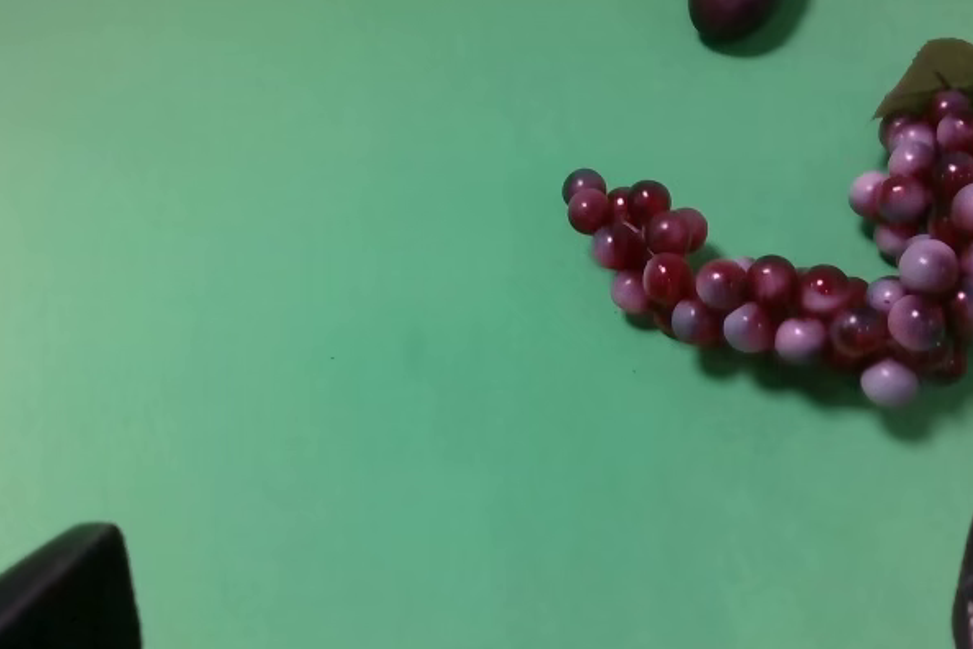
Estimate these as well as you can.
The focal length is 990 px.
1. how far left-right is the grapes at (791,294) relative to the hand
Right: 9.3 centimeters.
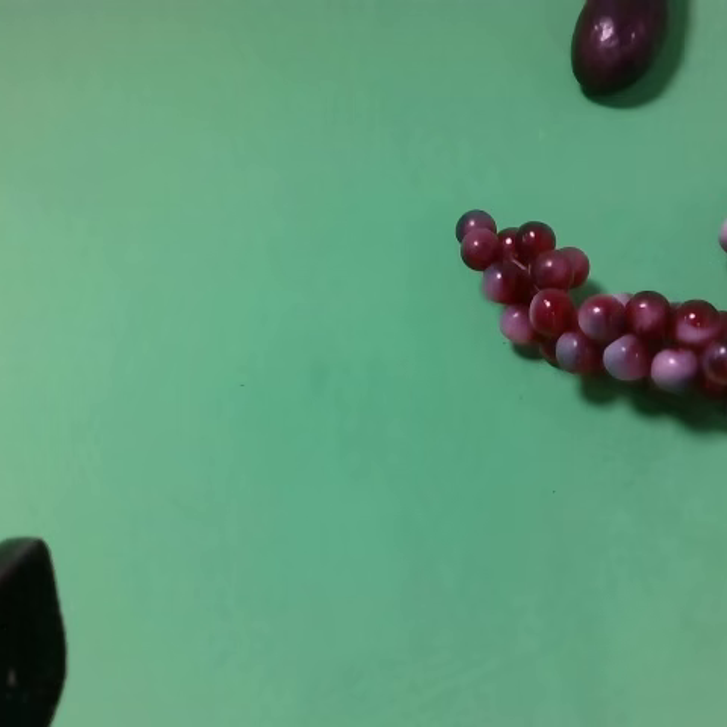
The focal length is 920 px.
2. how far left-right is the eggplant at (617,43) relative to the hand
Right: 9.6 centimeters.
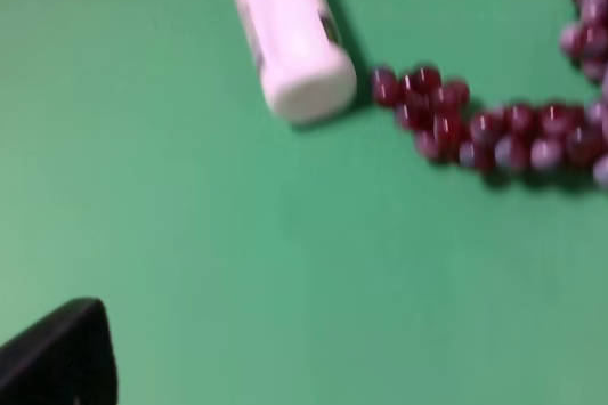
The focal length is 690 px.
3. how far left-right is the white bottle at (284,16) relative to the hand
Left: 4.9 centimeters.
